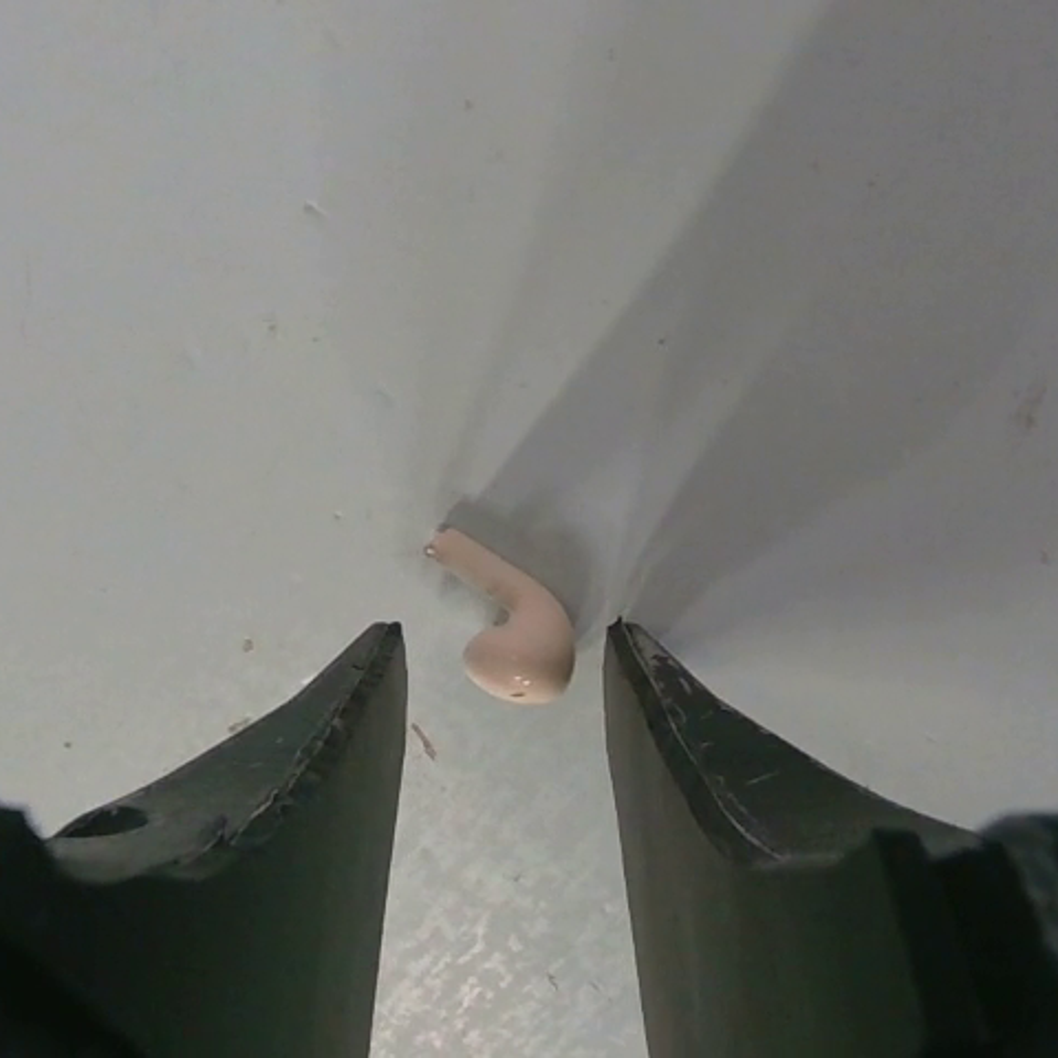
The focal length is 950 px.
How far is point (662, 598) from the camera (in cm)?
14.7
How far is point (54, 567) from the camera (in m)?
0.178
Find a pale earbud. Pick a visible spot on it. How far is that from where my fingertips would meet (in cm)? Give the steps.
Where the fingertips would meet: at (504, 642), depth ≈ 14.9 cm
Pale earbud: at (516, 660), depth ≈ 15.3 cm
Forward = object depth − fingertip depth = 15.3 − 14.9 = 0.4 cm
Right of the fingertips ≈ 0.2 cm
Down from the fingertips ≈ 0.3 cm
Distance = √(forward² + right² + down²) = √(0.4² + 0.2² + 0.3²) = 0.5 cm
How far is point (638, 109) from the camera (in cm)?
12.5
